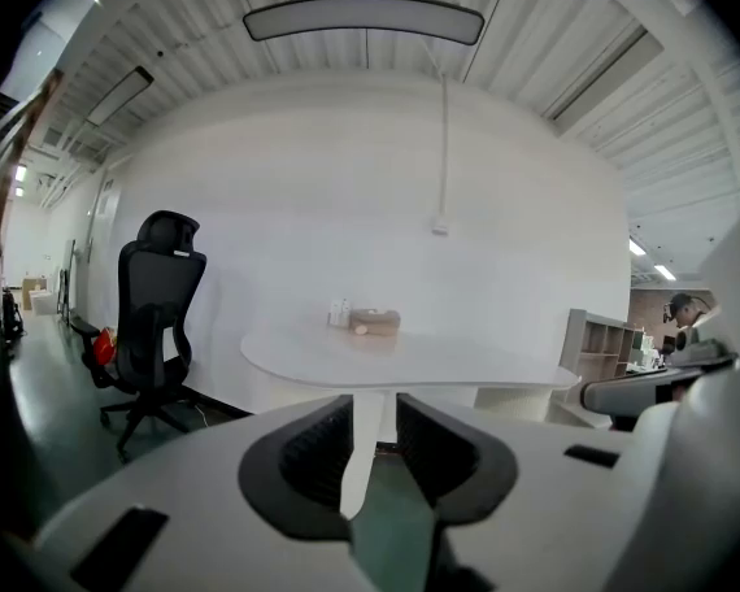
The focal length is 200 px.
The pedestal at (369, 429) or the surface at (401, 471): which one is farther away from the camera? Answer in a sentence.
Comparing how far the pedestal at (369, 429) and the surface at (401, 471) are from the camera, the farther is the surface at (401, 471).
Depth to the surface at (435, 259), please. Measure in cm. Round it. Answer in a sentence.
The distance from the camera to the surface at (435, 259) is 94 centimeters.
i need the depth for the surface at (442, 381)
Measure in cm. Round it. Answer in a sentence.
Looking through the camera, the surface at (442, 381) is about 42 centimeters away.
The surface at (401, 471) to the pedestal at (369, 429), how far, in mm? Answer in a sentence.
The straight-line distance between the surface at (401, 471) and the pedestal at (369, 429) is 621 millimeters.
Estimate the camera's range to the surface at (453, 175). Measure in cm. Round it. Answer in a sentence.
Seen from the camera, the surface at (453, 175) lies at a depth of 94 centimeters.
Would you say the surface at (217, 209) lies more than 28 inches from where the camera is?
yes
